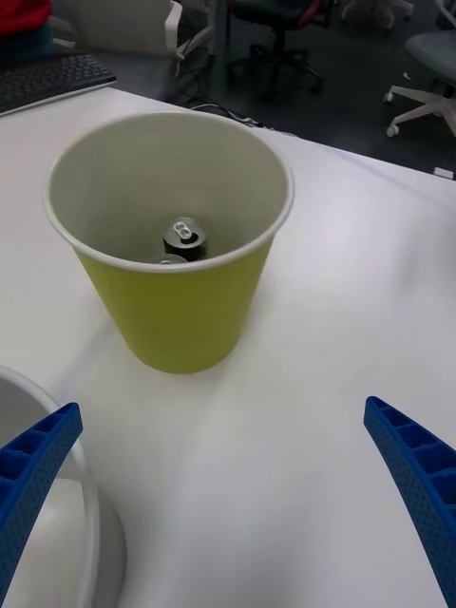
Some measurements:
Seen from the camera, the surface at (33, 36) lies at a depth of 88.5 centimetres.
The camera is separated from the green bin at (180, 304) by 30.4 centimetres.
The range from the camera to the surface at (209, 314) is 33.6 centimetres.
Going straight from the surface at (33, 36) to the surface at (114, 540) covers 108.7 centimetres.
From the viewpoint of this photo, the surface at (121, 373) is 45.5 centimetres away.
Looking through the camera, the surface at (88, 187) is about 36.2 centimetres away.
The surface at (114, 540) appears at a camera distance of 27.8 centimetres.
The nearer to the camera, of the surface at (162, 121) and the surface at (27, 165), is the surface at (162, 121).
